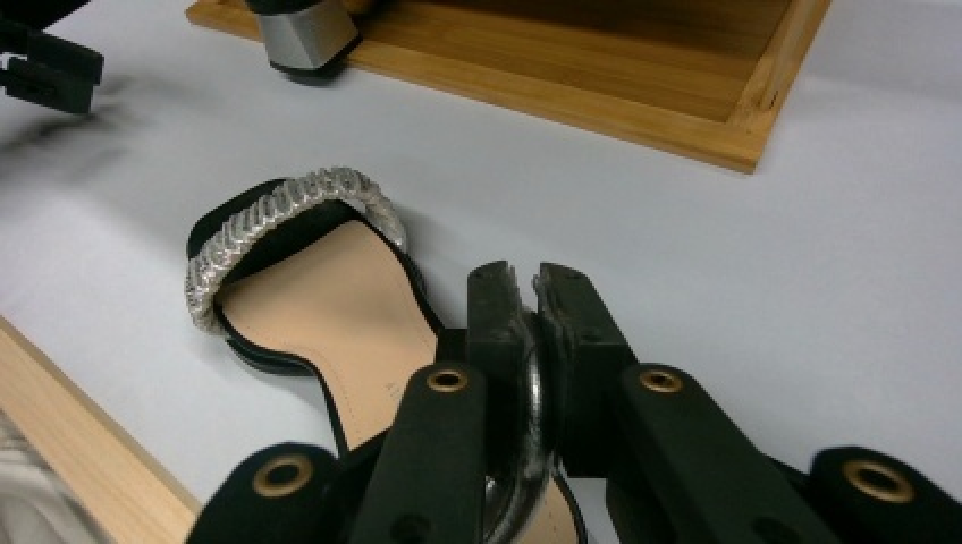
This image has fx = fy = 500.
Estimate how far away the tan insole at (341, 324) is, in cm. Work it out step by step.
Real size: about 5.3 cm
Opposite edges: (304, 360), (400, 267)
Size in pixels = sqrt((400 - 304)^2 + (360 - 267)^2) = 134 px
Distance = focal length * real size / size in pixels = 500 * 5.3 / 134 = 19.8 cm
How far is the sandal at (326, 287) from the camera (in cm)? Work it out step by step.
Real size: about 9.0 cm
Opposite edges: (256, 365), (394, 212)
Size in pixels = sqrt((394 - 256)^2 + (365 - 212)^2) = 206 px
Distance = focal length * real size / size in pixels = 500 * 9.0 / 206 = 21.8 cm
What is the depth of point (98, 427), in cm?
21.8
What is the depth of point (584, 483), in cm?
16.9
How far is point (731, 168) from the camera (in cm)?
23.8
